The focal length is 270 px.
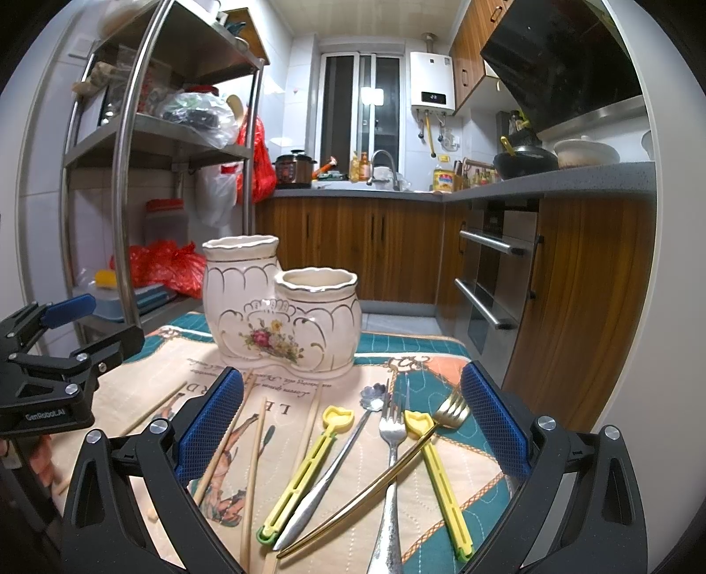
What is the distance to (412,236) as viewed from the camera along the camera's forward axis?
63.32 inches

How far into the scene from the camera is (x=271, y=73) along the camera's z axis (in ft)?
4.868

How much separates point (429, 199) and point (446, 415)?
4.952 ft

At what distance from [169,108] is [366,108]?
2029mm

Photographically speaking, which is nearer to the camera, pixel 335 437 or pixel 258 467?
pixel 258 467

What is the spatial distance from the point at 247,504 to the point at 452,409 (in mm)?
174

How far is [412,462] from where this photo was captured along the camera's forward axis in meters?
0.163

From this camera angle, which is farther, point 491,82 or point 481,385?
point 491,82

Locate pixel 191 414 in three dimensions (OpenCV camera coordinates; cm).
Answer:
(-5.3, 4.0, 7.1)

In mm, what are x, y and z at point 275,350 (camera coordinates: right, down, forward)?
(-79, 58, 261)

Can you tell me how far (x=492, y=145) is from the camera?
1.619 metres

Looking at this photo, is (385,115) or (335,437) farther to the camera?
(385,115)

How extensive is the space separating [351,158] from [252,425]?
227.5 centimetres

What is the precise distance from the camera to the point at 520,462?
5.6 cm

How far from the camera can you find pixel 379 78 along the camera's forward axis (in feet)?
6.211

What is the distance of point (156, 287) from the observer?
51.6 centimetres

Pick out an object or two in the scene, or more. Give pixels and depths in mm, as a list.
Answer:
- printed cloth mat [335, 450]: 176 mm
- fragile cream two-pot ceramic holder [282, 304]: 247 mm

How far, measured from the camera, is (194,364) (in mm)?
263
